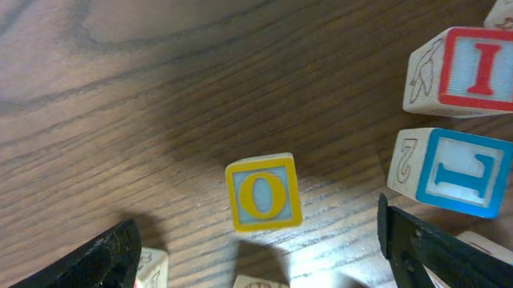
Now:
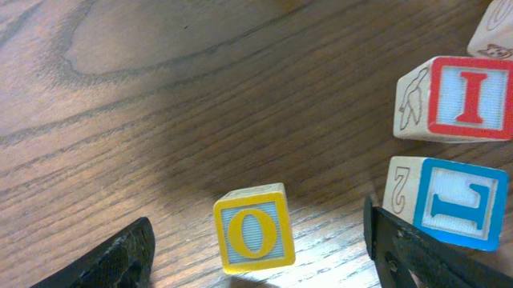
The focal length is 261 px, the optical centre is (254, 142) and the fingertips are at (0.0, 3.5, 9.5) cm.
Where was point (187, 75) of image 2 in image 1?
[202, 45]
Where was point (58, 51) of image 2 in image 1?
[75, 20]
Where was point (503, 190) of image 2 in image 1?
[507, 162]
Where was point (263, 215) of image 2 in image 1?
[273, 179]
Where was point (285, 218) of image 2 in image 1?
[294, 182]
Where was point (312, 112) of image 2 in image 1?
[323, 84]
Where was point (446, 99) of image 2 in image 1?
[458, 71]
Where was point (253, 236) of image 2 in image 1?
[263, 198]
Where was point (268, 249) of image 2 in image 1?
[276, 211]
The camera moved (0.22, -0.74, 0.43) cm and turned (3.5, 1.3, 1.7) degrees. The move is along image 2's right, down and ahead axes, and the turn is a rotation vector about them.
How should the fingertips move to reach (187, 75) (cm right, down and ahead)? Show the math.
In image 1: (202, 45)
Lens distortion: small
With the camera's turn undone = (202, 45) rotated by (-3.5, -1.3, -1.7) degrees = (194, 64)
Shift in y = 64 - 75 = -11 px
Pixels from centre = 64 - 142 = -78 px
Depth = (focal length * move down - pixels from centre * move ahead) / shift = (261 * (-0.74) - (-78) * 0.43) / (-11) = (-193.14 - (-33.54)) / (-11) = -159.6 / (-11) = 14.5 cm
Right of the camera = (x - centre x) * depth / focal length = (187 - 254) * 14.5 / 261 = -3.7 cm
Down from the camera = (y - centre y) * depth / focal length = (75 - 142) * 14.5 / 261 = -3.7 cm
From the fingertips = (right, down, depth) - fingertips = (-3.7, -3.7, 14.5) - (0.0, 3.5, 9.5) = (-3.7, -7.2, 5.0) cm
Between the fingers? no
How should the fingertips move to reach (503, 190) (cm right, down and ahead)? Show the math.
In image 1: (507, 162)
Lens distortion: small
With the camera's turn undone = (507, 162) rotated by (-3.5, -1.3, -1.7) degrees = (498, 170)
Shift in y = 170 - 190 = -20 px
Pixels from centre = 170 - 142 = 28 px
Depth = (focal length * move down - pixels from centre * move ahead) / shift = (261 * (-0.74) - 28 * 0.43) / (-20) = (-193.14 - 12.04) / (-20) = -205.18 / (-20) = 10.3 cm
Right of the camera ~ 10.0 cm
Down from the camera ~ 1.9 cm
From the fingertips = (right, down, depth) - fingertips = (10.0, 1.9, 10.3) - (0.0, 3.5, 9.5) = (10.0, -1.6, 0.8) cm
Between the fingers? no
